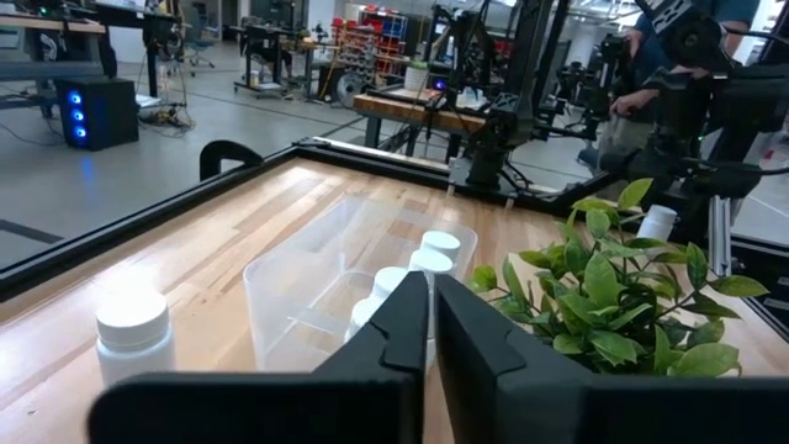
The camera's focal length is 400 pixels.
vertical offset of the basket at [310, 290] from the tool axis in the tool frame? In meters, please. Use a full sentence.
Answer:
For the arm to point straight at the basket at [310, 290], its up/down shift in the tool frame is 0.132 meters down.
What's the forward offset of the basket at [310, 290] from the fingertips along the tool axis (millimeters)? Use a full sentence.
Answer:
Only counting the approach direction, the basket at [310, 290] is forward of the fingertip plane by 239 millimeters.
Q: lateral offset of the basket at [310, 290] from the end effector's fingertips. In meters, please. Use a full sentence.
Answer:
The left/right displacement of the basket at [310, 290] relative to the tool tip is 0.094 meters to the left.
